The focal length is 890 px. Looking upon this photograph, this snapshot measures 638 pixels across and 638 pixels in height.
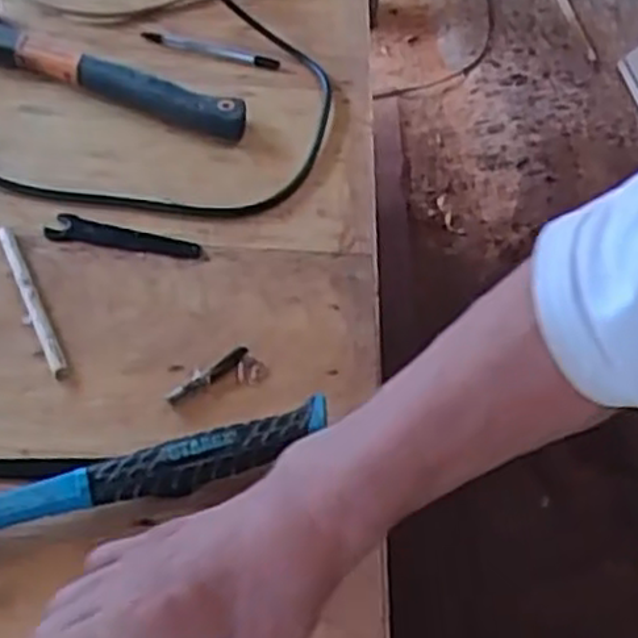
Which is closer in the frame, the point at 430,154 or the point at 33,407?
the point at 33,407

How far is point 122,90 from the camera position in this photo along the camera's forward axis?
2.499 feet

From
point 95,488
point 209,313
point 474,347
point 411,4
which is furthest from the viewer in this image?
point 411,4

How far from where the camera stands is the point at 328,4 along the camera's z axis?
92.3 centimetres

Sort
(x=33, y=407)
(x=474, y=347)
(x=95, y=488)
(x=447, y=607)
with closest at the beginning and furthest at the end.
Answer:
1. (x=474, y=347)
2. (x=95, y=488)
3. (x=33, y=407)
4. (x=447, y=607)

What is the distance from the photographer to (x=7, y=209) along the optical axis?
2.170 ft

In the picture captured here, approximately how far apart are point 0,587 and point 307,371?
0.707 feet

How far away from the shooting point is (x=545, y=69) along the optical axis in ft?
7.55

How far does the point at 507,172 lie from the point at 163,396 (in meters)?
1.63

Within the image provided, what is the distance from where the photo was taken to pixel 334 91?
804 mm

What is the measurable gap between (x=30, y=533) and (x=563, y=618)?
102.4 cm

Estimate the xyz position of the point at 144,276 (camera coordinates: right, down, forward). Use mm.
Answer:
(-123, -30, 628)

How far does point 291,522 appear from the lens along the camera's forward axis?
1.278 feet

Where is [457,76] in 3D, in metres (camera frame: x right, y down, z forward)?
(0.365, -0.640, 2.322)

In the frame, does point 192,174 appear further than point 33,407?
Yes

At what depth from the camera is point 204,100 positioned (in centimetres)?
73.5

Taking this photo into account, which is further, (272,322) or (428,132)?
(428,132)

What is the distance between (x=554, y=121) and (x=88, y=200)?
167.9 centimetres

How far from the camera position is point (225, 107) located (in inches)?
28.95

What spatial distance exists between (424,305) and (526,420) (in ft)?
4.44

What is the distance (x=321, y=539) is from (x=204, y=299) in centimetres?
26.4

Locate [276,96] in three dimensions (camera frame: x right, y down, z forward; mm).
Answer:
(-38, -199, 788)

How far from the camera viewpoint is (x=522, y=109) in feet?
7.09
